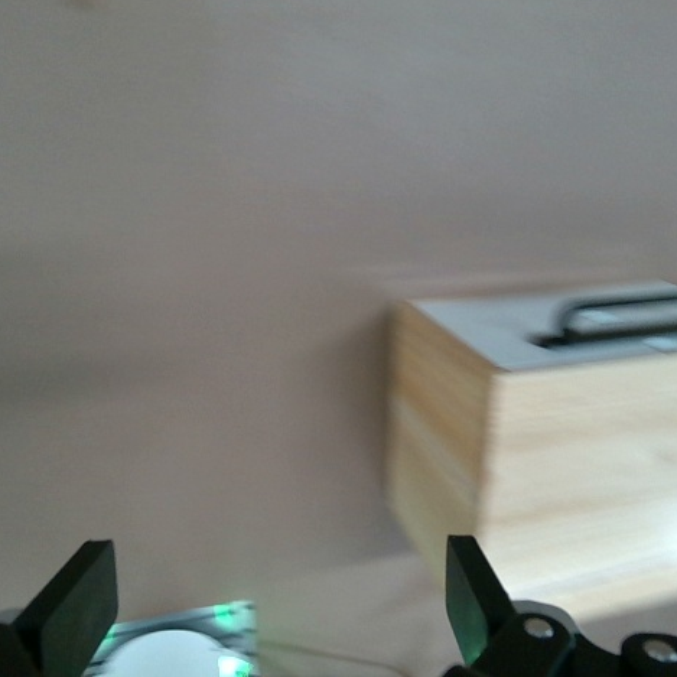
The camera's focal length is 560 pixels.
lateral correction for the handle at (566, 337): right
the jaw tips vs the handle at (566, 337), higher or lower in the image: lower
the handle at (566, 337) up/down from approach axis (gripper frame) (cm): up 3.5
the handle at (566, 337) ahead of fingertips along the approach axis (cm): 31.2
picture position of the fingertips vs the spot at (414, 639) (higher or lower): higher
